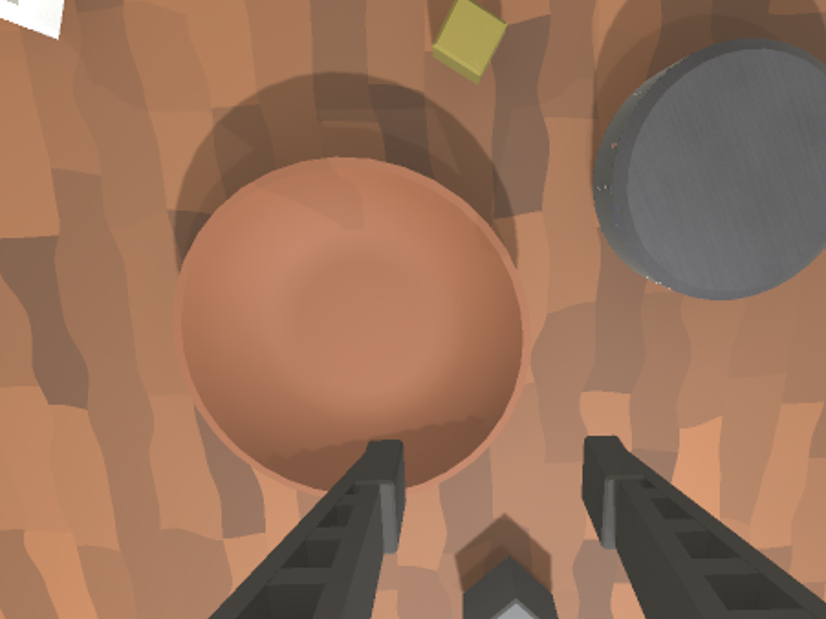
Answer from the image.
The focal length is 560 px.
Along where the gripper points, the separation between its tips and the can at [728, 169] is 3.6 inches.
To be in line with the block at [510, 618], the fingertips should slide 0.6 inches right.
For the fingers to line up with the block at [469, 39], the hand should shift 0.1 inches left.
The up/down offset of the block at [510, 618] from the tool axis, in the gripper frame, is 4.7 inches down.
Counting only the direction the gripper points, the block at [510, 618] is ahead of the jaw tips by 3.8 inches.
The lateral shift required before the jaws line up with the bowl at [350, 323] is 2.0 inches left.
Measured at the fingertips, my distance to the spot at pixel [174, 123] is 7.3 inches.
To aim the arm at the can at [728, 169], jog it 3.3 inches right and 2.4 inches up.
